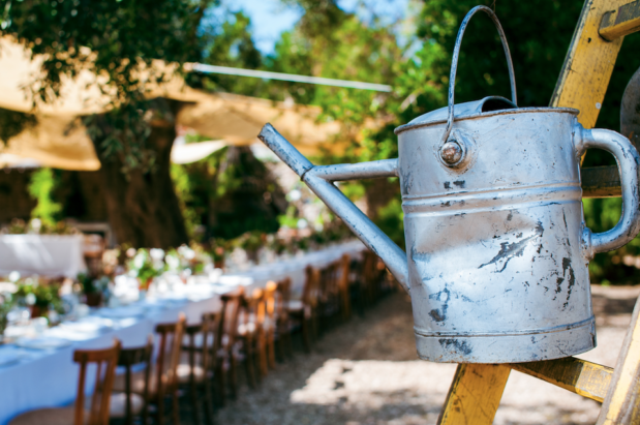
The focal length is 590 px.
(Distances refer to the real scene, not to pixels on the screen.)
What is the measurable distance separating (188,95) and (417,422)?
12.8 ft

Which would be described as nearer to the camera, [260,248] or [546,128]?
[546,128]

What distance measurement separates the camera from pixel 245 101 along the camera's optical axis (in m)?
6.77

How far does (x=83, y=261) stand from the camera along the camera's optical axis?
11350mm

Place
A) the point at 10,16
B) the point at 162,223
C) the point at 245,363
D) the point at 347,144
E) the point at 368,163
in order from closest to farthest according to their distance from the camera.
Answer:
the point at 368,163 → the point at 10,16 → the point at 245,363 → the point at 347,144 → the point at 162,223

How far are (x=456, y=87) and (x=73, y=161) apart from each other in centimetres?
822

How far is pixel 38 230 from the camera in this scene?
11621 millimetres

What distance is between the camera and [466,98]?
3.51m

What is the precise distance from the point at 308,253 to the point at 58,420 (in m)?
6.35

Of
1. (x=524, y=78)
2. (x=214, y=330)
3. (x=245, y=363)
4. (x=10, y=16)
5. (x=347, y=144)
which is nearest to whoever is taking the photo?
(x=10, y=16)

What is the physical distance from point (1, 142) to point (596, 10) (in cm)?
759

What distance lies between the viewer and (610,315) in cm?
736

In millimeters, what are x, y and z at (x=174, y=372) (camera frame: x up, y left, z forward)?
(-1026, 933, 3699)

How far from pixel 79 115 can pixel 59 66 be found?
344cm

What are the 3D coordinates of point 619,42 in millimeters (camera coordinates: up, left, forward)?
(320, -566, 1155)

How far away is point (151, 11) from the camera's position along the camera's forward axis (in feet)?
10.3

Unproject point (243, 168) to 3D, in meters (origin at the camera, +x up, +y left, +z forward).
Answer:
(1.30, 2.25, 17.19)

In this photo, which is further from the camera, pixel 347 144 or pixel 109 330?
pixel 347 144

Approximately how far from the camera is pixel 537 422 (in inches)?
161

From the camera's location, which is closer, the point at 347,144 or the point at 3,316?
the point at 3,316

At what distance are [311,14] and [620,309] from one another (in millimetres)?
6559

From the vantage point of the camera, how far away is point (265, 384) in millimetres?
5240

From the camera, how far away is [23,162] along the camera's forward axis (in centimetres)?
1580
